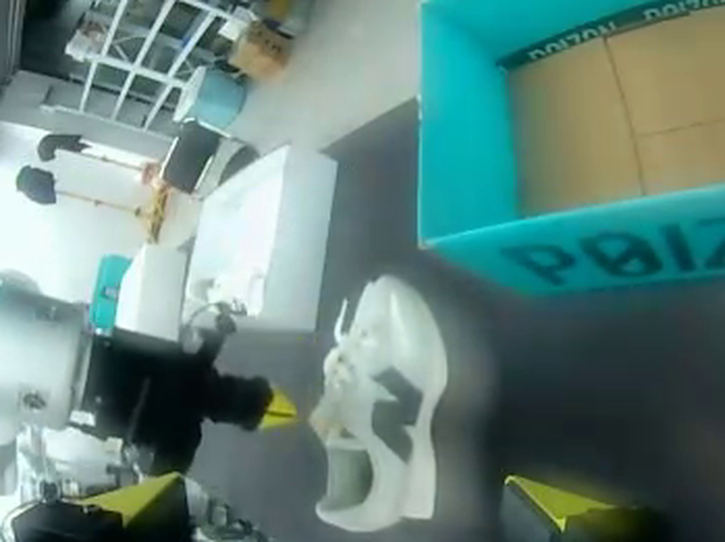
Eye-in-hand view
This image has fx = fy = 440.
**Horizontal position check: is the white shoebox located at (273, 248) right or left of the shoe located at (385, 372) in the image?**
Left.

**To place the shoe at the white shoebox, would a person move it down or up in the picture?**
Up.

